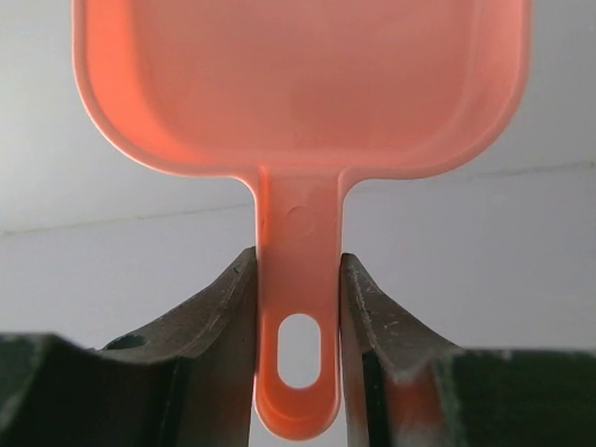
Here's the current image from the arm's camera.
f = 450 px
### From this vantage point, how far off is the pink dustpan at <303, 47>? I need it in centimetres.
15.8 centimetres.

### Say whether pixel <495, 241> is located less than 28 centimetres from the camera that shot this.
No

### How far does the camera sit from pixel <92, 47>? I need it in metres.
About 0.142 metres from the camera.

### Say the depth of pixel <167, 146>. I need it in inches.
That's 6.2 inches.

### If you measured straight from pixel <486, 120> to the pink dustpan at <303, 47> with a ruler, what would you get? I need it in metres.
Approximately 0.068 metres.

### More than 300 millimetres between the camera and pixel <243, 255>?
No

